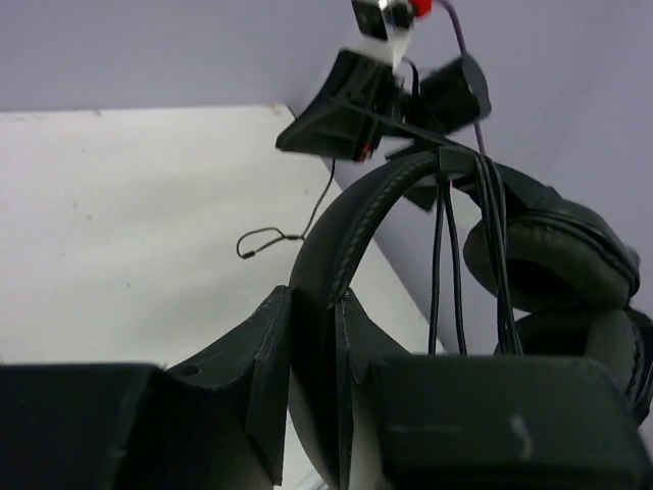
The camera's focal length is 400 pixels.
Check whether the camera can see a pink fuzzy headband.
Nope
Which is farther from the spot the photo was taken from, the headband located at 351,230 or the spot at pixel 16,314? Answer "skip" if you can't see it.
The spot at pixel 16,314
